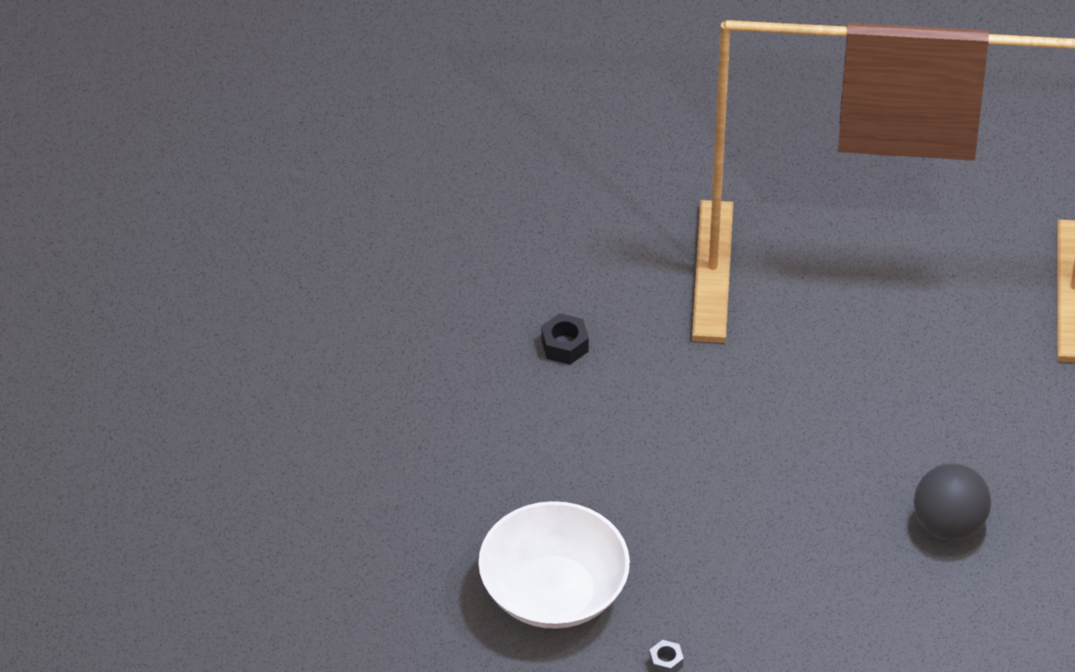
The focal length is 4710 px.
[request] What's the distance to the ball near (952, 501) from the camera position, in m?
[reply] 4.03 meters
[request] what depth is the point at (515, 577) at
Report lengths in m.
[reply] 4.05 meters
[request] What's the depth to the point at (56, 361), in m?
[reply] 4.20 meters
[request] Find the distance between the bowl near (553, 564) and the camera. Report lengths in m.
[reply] 4.06 meters
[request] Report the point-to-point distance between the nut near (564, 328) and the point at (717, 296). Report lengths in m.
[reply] 0.14 meters
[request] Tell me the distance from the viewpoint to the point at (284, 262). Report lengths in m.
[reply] 4.27 meters
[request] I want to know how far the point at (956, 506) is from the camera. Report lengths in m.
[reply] 4.03 meters
